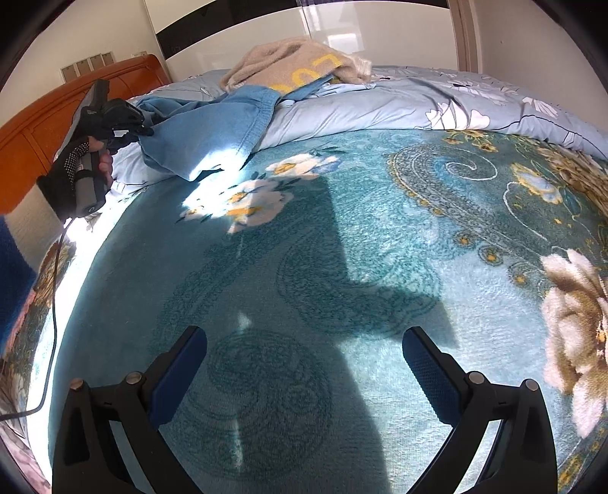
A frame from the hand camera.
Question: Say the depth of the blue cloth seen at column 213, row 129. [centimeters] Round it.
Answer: About 29 cm

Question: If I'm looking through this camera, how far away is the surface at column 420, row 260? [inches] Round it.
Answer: About 6 in

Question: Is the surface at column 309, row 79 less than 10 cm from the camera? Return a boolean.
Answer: False

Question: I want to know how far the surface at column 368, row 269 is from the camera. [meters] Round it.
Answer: About 0.16 m

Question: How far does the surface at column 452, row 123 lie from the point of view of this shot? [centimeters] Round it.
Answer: About 27 cm

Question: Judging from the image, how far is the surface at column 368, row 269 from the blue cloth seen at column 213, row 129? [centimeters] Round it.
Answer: About 30 cm

